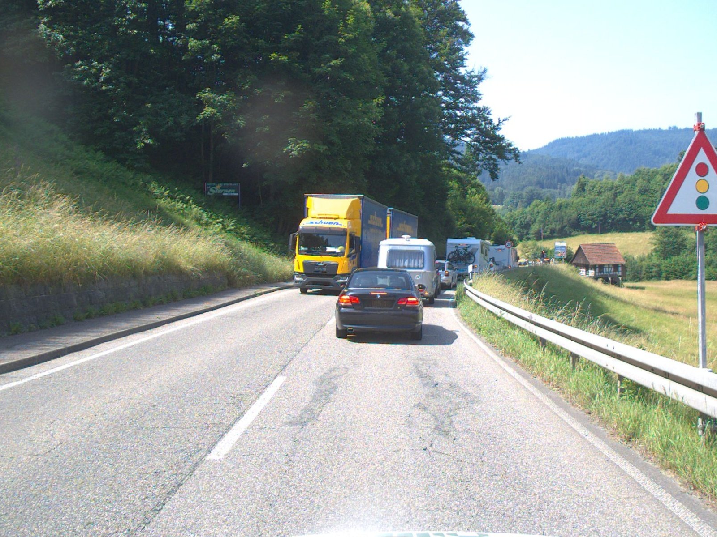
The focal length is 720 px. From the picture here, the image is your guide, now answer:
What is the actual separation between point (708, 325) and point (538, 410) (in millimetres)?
66120

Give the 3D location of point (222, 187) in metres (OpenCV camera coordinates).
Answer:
(-8.45, -4.79, 45.40)

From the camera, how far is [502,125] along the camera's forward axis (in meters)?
77.1

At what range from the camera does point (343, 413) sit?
7.27 m

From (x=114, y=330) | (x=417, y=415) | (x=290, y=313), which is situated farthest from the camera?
(x=290, y=313)

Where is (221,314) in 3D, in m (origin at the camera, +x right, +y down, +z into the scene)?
(-3.67, 1.18, 19.59)

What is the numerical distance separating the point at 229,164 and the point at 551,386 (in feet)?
161

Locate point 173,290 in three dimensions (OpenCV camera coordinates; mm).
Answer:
(-5725, 645, 22768)

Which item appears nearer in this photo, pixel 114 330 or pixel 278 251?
pixel 114 330

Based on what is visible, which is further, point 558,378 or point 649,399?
point 558,378

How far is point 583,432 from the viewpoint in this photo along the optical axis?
668cm

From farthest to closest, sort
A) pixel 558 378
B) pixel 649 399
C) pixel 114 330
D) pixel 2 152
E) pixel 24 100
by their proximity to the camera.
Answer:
pixel 24 100 > pixel 2 152 > pixel 114 330 > pixel 558 378 > pixel 649 399

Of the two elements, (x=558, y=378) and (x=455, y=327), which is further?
(x=455, y=327)

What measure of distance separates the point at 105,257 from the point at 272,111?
91.7ft

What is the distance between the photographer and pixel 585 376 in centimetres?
818

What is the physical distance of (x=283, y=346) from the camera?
12760mm

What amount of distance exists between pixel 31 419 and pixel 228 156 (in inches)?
1657

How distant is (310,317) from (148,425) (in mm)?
12122

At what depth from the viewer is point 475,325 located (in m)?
16.9

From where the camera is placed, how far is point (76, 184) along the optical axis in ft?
107

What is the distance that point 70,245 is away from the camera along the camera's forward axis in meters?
16.2

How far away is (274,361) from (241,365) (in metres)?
0.55

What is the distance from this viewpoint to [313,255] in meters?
29.6
